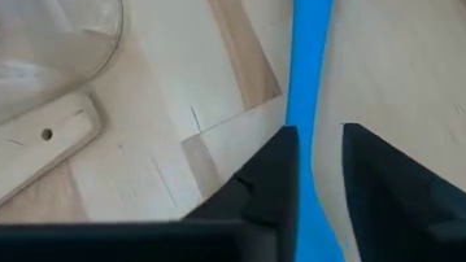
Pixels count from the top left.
Q1. sideways offset the blue spoon seen at (306, 56) vs gripper
Measure in metres. Leave out the unit. Use signs: + is left.
A1. +0.003

Q2. Operator here: in the gripper camera, should I jog up or down to aim at the blue spoon seen at (306, 56)?
A2. up

Q3. How far from the camera would you say the blue spoon seen at (306, 56) is? Measure in metres. Leave out the unit.
A3. 0.147

